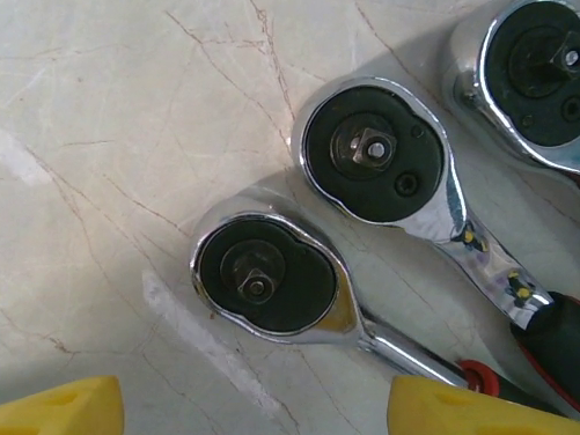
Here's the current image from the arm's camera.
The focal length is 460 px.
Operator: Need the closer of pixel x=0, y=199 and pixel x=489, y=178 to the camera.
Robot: Pixel x=0, y=199
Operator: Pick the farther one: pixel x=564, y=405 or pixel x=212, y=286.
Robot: Pixel x=564, y=405
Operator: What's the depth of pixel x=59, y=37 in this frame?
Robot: Around 8.5 cm
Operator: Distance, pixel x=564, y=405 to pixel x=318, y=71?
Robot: Around 12.5 cm
